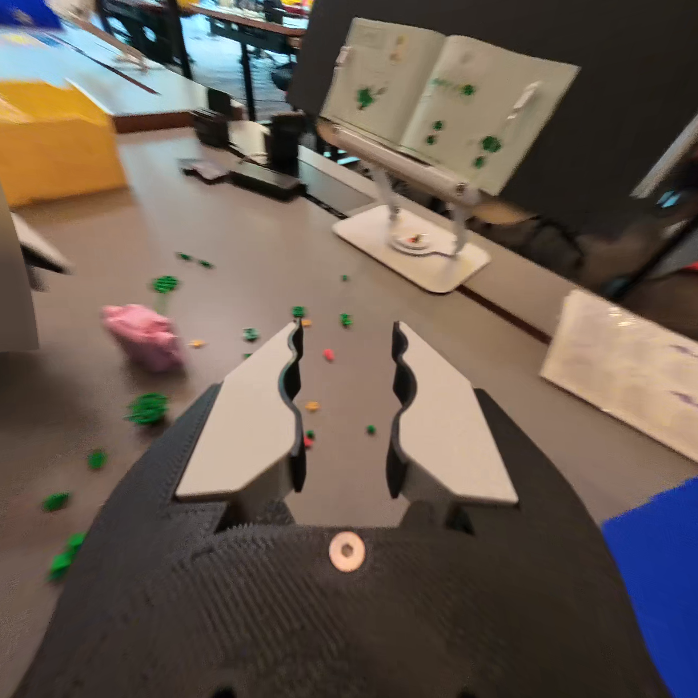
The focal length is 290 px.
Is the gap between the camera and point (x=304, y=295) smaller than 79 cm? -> yes
